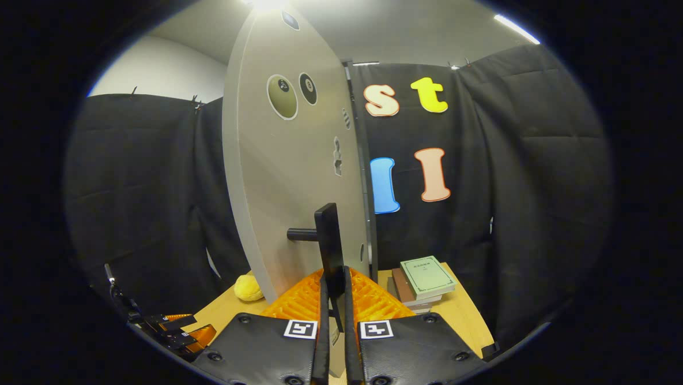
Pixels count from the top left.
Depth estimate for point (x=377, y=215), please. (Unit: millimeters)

The depth is 925 mm.

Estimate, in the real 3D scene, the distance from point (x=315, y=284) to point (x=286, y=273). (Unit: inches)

Roughly 1.1 in.

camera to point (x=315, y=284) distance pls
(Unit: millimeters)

Depth: 110 mm.

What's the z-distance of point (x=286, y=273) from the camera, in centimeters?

The depth is 12.4 cm.

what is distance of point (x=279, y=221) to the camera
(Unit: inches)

About 5.1 in from the camera.

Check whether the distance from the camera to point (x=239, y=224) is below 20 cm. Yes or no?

Yes.

